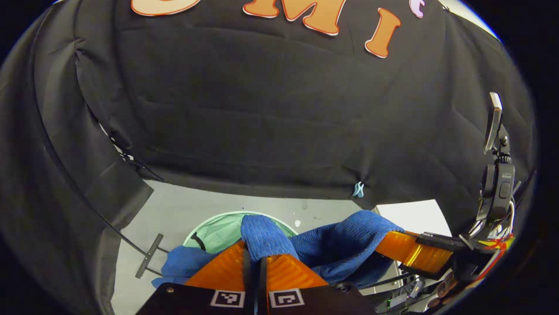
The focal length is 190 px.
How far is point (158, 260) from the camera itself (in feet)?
1.849

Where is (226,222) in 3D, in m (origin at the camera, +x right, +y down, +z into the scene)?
(-0.122, 0.175, 0.403)

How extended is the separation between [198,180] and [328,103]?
2.649ft

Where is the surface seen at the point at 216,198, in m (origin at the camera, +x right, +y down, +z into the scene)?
(-0.335, 0.256, 0.938)

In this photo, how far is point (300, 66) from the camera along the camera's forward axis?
0.606 metres

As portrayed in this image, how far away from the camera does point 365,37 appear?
0.499 m

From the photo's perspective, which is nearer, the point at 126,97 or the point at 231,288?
the point at 231,288

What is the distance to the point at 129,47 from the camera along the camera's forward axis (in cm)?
41.7

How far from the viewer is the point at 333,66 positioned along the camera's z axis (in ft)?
1.989

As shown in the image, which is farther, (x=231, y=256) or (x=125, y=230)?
(x=125, y=230)

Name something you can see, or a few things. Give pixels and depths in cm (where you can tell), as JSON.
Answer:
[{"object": "hamper", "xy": [217, 231], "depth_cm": 40.7}, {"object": "blue knitted garment", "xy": [334, 245]}]

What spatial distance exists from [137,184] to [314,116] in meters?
0.988

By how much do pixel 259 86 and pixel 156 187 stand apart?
2.729 feet

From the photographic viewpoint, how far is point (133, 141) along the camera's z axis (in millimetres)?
750

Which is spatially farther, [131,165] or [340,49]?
[131,165]

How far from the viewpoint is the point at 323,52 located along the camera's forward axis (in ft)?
1.844

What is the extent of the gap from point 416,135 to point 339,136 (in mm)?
490

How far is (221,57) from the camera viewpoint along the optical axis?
552mm
